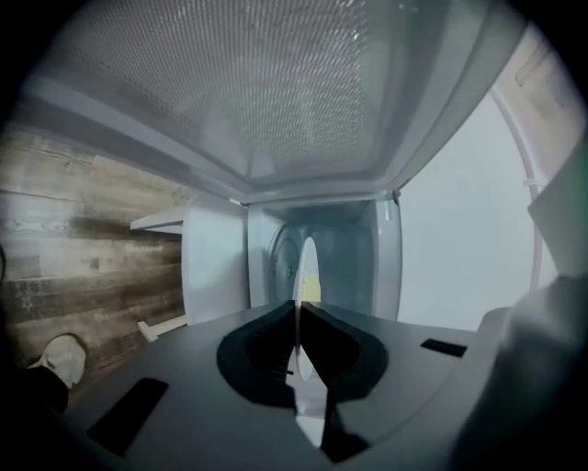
| nearest pick (point (312, 149), point (340, 191)) | point (312, 149) |
| nearest pick (point (359, 209), point (204, 289)) | point (204, 289) |
| nearest pick (point (257, 248), point (401, 229)) | point (401, 229) |
| range to point (229, 282) (mm) | 204 |
| est. distance point (229, 282) to point (204, 289) (mm) | 45 |
| measured distance point (312, 149) to point (340, 191) (mm) | 88 |
| point (401, 229) to point (257, 248) straight line (mm) | 223 |
